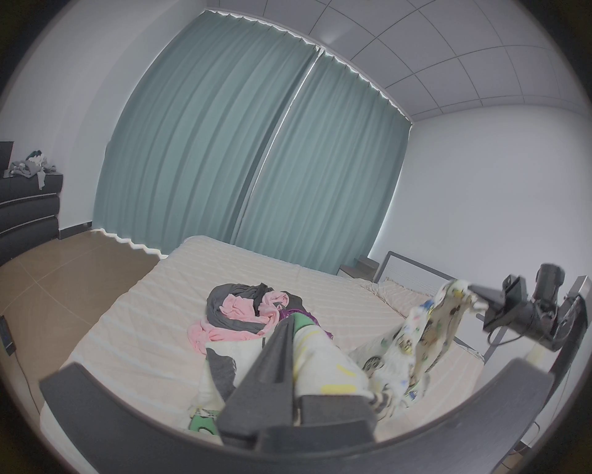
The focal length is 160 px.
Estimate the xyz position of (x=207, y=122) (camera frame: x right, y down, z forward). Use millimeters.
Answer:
(-787, -1024, 1126)

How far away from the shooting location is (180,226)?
1298 mm

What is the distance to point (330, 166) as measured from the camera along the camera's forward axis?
158.0 cm

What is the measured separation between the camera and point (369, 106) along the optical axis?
1542 mm

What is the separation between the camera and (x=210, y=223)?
137.2 cm

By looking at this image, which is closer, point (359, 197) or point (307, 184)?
point (307, 184)

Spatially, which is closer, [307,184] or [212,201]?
[212,201]

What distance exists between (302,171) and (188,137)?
112.4 cm

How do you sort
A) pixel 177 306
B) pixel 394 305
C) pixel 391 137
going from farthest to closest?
1. pixel 391 137
2. pixel 394 305
3. pixel 177 306

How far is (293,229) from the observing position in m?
1.628

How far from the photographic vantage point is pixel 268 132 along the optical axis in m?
1.309

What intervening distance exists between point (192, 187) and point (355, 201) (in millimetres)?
1730

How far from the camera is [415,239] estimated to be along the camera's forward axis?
1.491 meters

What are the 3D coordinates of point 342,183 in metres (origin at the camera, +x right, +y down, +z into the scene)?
(0.525, -0.595, 1.673)

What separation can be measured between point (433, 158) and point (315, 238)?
179.2 centimetres

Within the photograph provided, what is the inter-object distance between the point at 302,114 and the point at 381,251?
1821 millimetres

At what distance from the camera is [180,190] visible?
48.08 inches

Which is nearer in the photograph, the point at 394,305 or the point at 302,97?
the point at 394,305

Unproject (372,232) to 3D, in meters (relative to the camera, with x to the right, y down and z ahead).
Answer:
(1.034, -0.060, 2.011)

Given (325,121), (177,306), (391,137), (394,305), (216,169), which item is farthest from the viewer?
(391,137)

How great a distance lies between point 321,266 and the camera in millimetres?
1851

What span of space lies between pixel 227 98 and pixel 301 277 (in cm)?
170.7

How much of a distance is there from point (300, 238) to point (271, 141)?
98.8 cm
